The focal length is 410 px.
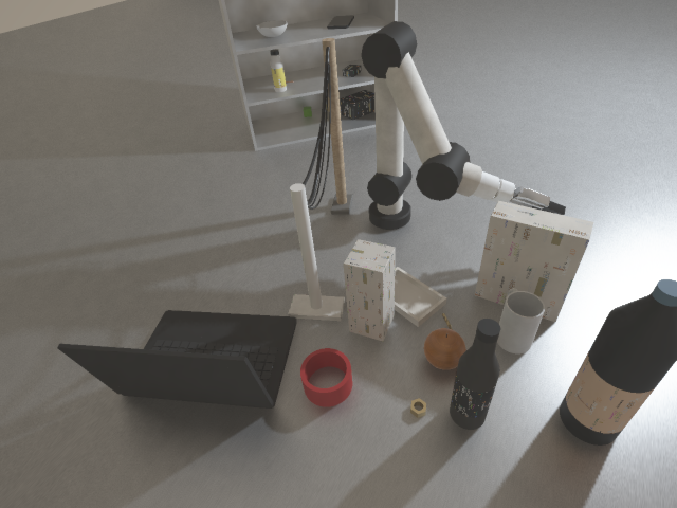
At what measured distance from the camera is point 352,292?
2.554 ft

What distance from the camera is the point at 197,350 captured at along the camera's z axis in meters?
0.841

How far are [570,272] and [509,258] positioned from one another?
0.107 meters

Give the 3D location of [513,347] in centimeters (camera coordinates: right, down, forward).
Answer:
(33.1, 17.7, 78.5)

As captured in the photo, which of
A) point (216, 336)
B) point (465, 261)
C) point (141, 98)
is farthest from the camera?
point (141, 98)

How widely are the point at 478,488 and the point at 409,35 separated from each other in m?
0.838

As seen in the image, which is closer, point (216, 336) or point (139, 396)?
point (139, 396)

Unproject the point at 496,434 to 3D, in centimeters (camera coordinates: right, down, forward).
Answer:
(26.0, 29.7, 68.1)

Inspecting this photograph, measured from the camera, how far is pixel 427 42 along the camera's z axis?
7.902 ft

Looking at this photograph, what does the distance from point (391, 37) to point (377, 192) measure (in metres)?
0.364

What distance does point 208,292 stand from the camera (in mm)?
984

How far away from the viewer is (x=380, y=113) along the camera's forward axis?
3.072 feet

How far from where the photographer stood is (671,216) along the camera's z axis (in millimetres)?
1066

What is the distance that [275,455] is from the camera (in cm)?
68.3

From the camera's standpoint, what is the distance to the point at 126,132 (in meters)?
1.748

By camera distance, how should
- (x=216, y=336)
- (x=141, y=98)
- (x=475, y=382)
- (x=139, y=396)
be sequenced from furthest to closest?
(x=141, y=98) > (x=216, y=336) > (x=139, y=396) > (x=475, y=382)

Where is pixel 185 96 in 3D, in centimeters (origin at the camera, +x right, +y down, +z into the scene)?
(-74.8, -76.9, 202.9)

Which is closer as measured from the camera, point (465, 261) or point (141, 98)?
point (465, 261)

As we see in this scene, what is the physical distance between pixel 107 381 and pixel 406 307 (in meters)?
0.592

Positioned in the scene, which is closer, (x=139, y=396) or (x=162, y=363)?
(x=162, y=363)

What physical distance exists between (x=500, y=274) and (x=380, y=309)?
26.6 centimetres

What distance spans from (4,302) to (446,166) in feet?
3.563

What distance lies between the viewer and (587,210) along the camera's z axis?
3.648 feet
